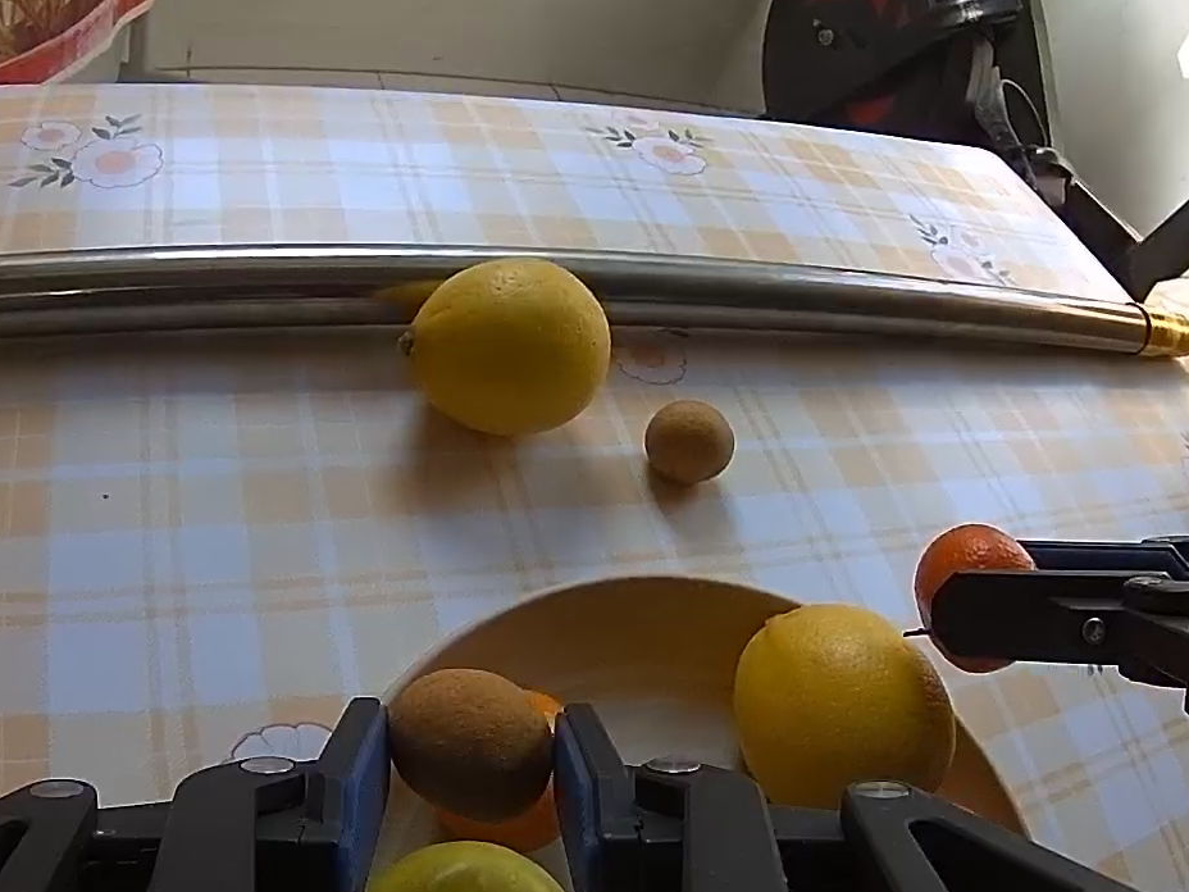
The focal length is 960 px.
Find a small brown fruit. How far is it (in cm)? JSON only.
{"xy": [688, 444], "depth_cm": 30.0}
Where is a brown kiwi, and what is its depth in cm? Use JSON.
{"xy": [470, 743], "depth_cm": 13.6}
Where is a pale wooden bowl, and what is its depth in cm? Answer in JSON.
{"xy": [610, 623], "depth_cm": 24.8}
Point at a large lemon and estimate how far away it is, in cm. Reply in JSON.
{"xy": [513, 346], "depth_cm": 27.5}
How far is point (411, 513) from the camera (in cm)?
28.3
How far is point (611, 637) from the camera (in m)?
0.250
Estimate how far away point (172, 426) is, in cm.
28.4
